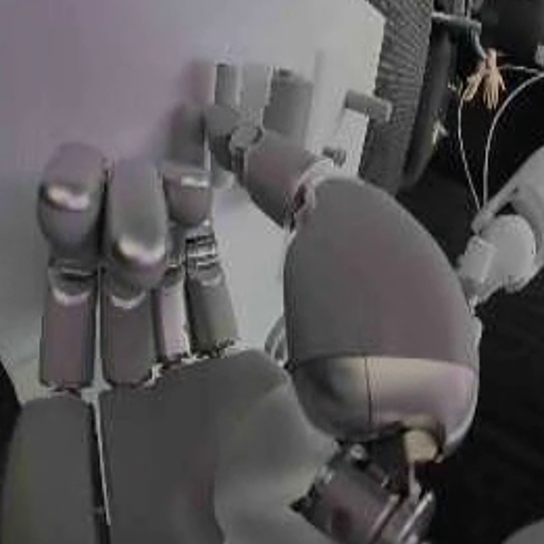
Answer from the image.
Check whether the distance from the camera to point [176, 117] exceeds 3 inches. yes
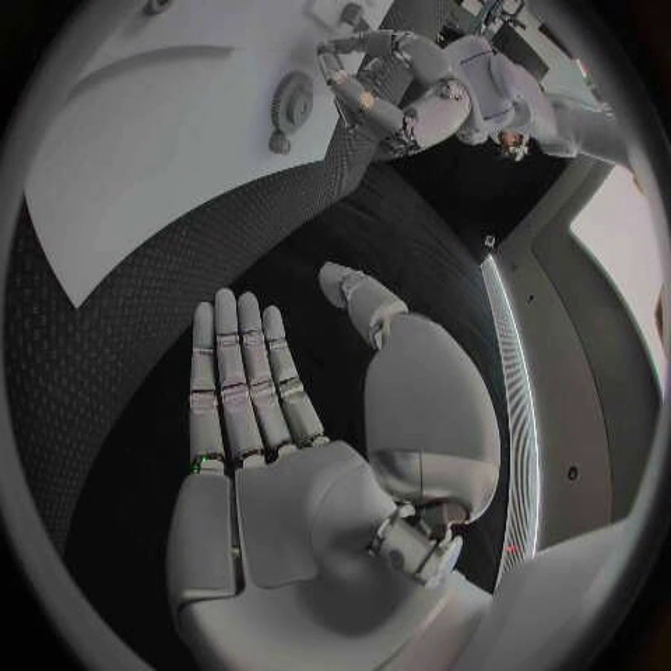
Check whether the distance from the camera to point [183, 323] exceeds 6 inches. yes
